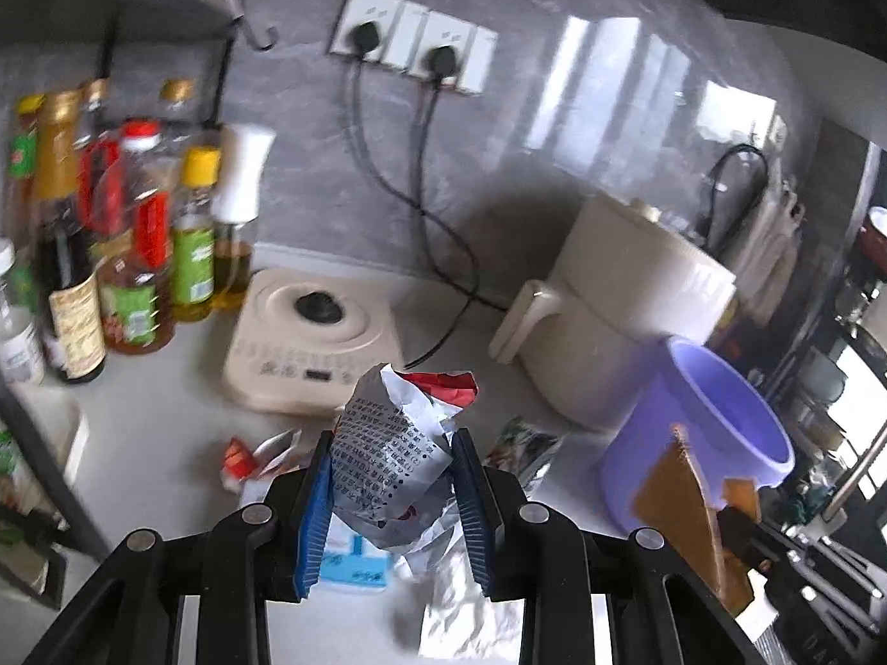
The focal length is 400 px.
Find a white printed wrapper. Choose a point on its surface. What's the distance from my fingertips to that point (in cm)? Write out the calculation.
Where the fingertips would meet: pixel (390, 445), depth ≈ 13.1 cm
White printed wrapper: pixel (391, 444), depth ≈ 10.7 cm
Forward = object depth − fingertip depth = 10.7 − 13.1 = -2.4 cm
Right of the fingertips ≈ 0.0 cm
Down from the fingertips ≈ -0.6 cm
Distance = √(forward² + right² + down²) = √((-2.4)² + 0.0² + (-0.6)²) = 2.5 cm
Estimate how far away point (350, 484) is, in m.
0.11
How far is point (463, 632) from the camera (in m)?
0.22
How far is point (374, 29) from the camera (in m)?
0.32
